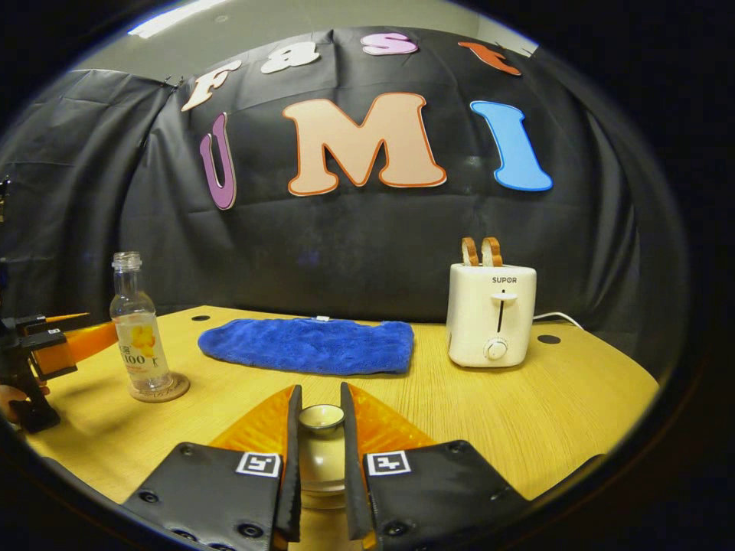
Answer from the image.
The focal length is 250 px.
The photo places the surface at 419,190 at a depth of 56.8 centimeters.
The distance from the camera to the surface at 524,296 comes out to 31.7 centimeters.
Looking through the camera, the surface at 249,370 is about 32.7 centimeters away.
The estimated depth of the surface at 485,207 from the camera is 54.0 centimeters.
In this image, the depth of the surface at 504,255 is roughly 54.5 centimeters.
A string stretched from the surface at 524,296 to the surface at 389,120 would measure 57.8 centimeters.
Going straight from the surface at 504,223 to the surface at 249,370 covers 64.7 centimeters.
